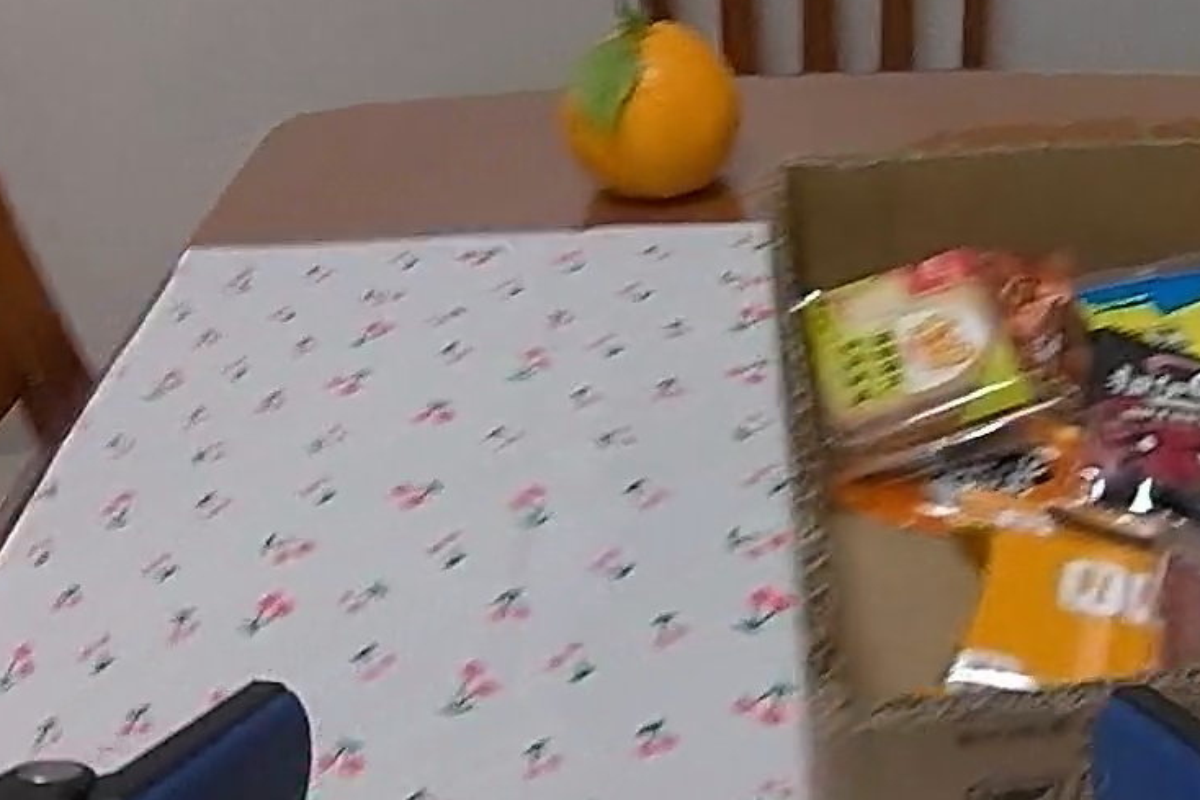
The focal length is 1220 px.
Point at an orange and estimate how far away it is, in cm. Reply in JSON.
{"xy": [646, 108], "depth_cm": 51.2}
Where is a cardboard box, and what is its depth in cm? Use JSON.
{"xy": [945, 795], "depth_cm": 22.9}
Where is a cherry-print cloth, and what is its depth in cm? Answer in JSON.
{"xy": [473, 493], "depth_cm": 39.0}
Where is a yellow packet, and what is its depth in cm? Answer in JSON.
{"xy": [1063, 604], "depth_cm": 27.8}
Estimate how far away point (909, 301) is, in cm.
36.8
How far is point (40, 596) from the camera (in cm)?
35.7
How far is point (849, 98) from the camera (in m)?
0.638
